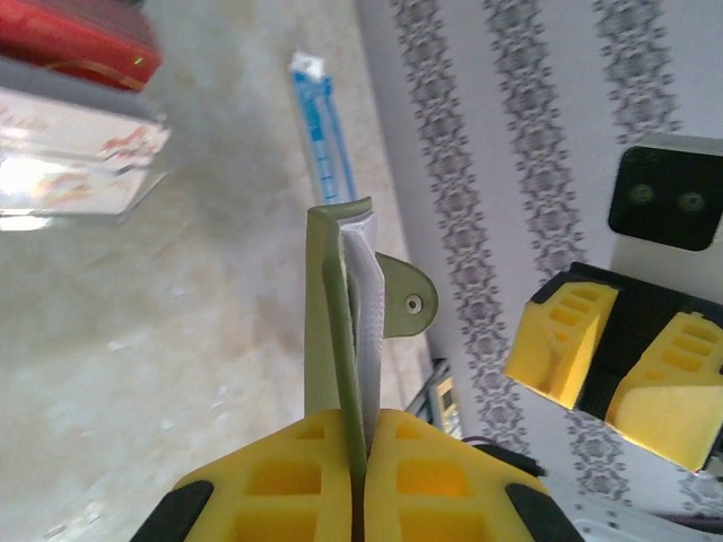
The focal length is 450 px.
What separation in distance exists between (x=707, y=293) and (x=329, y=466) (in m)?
0.198

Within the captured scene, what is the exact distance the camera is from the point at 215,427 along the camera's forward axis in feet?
0.928

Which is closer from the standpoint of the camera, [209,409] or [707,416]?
[707,416]

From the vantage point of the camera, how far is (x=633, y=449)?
660mm

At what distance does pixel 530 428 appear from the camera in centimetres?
71.4

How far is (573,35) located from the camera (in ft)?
1.973

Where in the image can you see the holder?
(325, 316)

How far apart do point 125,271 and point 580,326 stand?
0.226m

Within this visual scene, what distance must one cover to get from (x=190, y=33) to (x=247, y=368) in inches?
9.80

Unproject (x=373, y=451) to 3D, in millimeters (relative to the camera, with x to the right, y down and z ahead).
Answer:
(3, 29, 74)

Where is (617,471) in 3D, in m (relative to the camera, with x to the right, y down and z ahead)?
(0.403, 0.301, 0.672)

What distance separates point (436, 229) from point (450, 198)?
2.16 inches

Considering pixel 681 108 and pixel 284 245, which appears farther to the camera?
pixel 681 108

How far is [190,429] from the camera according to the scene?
0.265 meters

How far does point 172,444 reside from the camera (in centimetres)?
25.2

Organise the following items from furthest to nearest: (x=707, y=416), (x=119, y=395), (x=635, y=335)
(x=119, y=395) → (x=635, y=335) → (x=707, y=416)

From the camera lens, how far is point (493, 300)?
0.705m

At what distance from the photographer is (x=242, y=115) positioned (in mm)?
362
